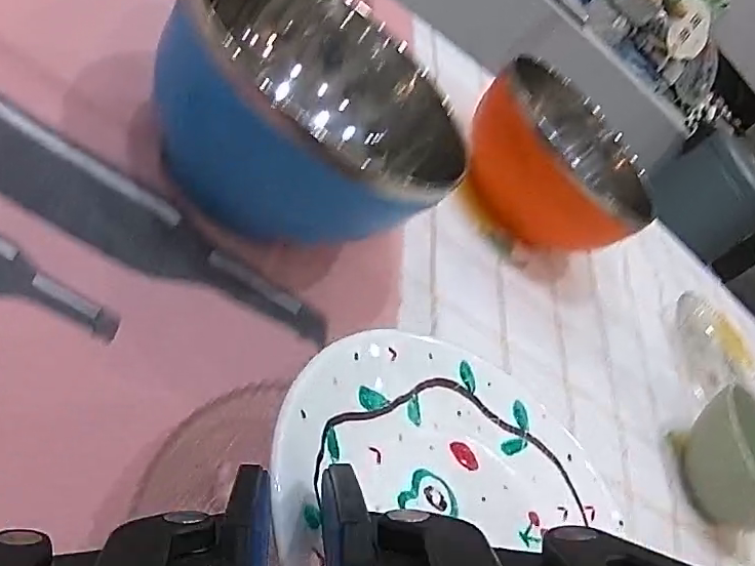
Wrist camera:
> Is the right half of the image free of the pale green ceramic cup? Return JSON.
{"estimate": "no"}
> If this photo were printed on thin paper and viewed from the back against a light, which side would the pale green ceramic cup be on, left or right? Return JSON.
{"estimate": "left"}
